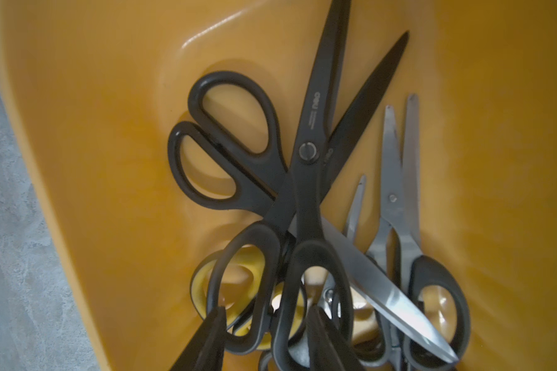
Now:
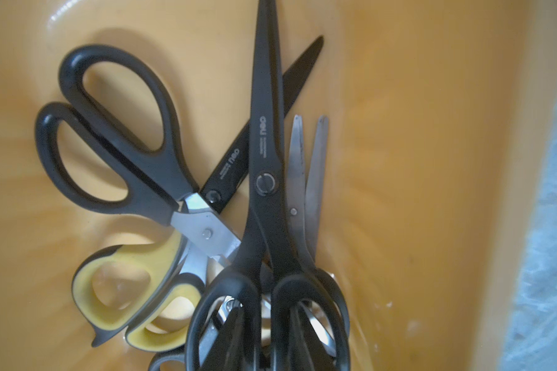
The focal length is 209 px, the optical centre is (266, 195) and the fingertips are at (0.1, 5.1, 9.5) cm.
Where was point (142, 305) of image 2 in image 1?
[247, 305]
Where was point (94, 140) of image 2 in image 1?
[212, 148]
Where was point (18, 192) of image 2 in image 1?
[151, 200]
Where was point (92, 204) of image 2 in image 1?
[207, 202]
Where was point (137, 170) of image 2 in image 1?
[245, 171]
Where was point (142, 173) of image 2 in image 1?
[250, 173]
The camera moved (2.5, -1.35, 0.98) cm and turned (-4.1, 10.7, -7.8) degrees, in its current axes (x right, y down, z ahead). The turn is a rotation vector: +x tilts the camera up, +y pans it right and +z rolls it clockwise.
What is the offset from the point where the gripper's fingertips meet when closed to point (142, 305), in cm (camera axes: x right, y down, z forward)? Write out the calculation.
Same point in image 1: (247, 305)
Lens distortion: small
With the camera's turn undone = (247, 305) rotated by (4.1, -10.7, 7.8) degrees = (194, 284)
Parallax in x = 194 - 142 = 52 px
Pixels from centre = 194 - 266 = -72 px
Depth = (focal length * move right - pixels from centre * move ahead) / parallax = (209 * 2.5 - (-72) * 0.98) / 52 = (522.5 - (-70.56)) / 52 = 593.06 / 52 = 11.4 cm
Right of the camera: about -6.7 cm
Down from the camera: about 5.6 cm
Offset = (right, down, depth) - fingertips = (-6.7, 5.6, 11.4) - (0.1, 5.1, 9.5) = (-6.8, 0.5, 1.9) cm
Would the fingertips close on that exact spot? no
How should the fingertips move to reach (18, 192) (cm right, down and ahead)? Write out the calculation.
Same point in image 1: (151, 200)
Lens distortion: small
With the camera's turn undone = (151, 200) rotated by (4.1, -10.7, 7.8) degrees = (95, 164)
Parallax in x = 95 - 18 = 77 px
Pixels from centre = 95 - 266 = -171 px
Depth = (focal length * move right - pixels from centre * move ahead) / parallax = (209 * 2.5 - (-171) * 0.98) / 77 = (522.5 - (-167.58)) / 77 = 690.08 / 77 = 9.0 cm
Right of the camera = (x - centre x) * depth / focal length = (18 - 266) * 9.0 / 209 = -10.7 cm
Down from the camera = (y - centre y) * depth / focal length = (192 - 195) * 9.0 / 209 = -0.1 cm
Offset = (right, down, depth) - fingertips = (-10.7, -0.1, 9.0) - (0.1, 5.1, 9.5) = (-10.8, -5.2, -0.5) cm
Would the fingertips close on that exact spot? no
